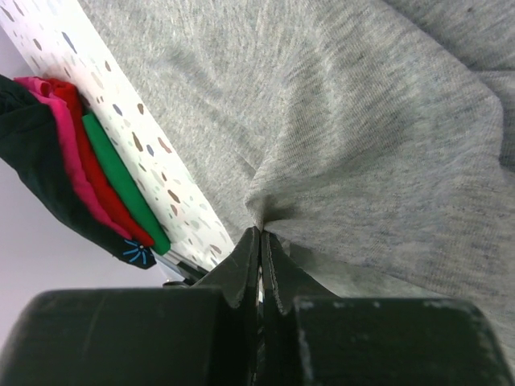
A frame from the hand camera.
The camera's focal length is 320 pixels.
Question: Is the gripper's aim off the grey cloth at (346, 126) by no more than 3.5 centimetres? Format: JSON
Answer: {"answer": false}

